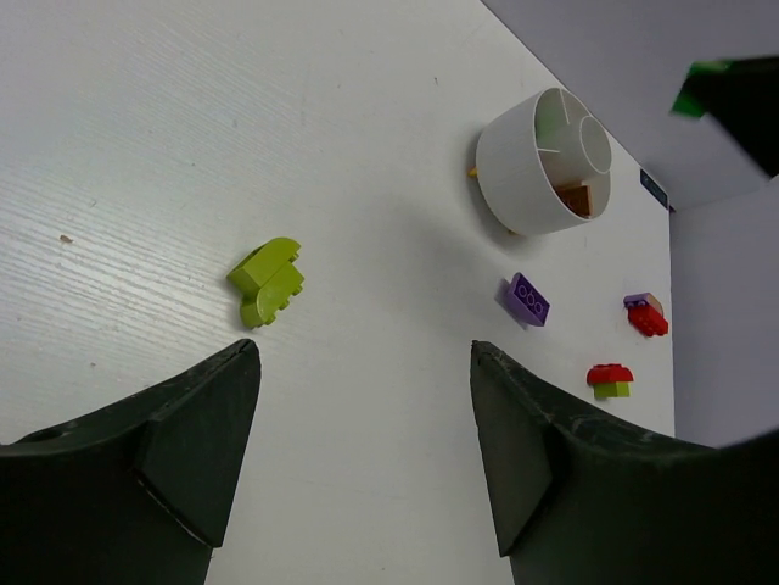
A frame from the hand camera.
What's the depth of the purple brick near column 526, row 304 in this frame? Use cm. roughly 53.5 cm
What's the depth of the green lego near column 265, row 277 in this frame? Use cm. roughly 33.7 cm
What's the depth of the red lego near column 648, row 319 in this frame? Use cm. roughly 70.7 cm
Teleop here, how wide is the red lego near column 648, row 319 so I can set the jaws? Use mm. roughly 53 mm
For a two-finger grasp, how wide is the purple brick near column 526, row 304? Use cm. roughly 4.0 cm
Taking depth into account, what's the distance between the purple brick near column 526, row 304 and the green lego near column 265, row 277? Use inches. roughly 12.4 in
